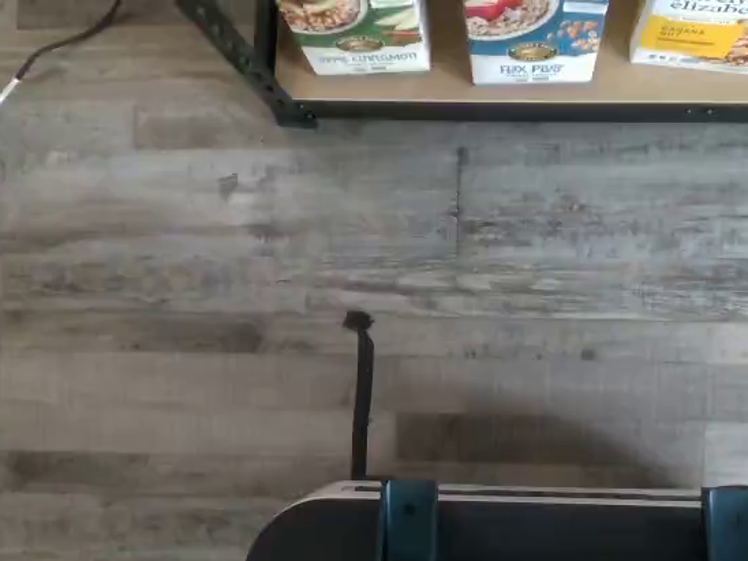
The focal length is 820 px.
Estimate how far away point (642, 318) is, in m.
0.946
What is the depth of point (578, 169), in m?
0.962
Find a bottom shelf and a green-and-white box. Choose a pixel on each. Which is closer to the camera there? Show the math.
Bottom shelf: at (533, 94), depth ≈ 89.2 cm
Green-and-white box: at (359, 36), depth ≈ 80.8 cm
Depths: 80.8 < 89.2
Closer to the camera: green-and-white box
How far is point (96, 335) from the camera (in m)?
1.019
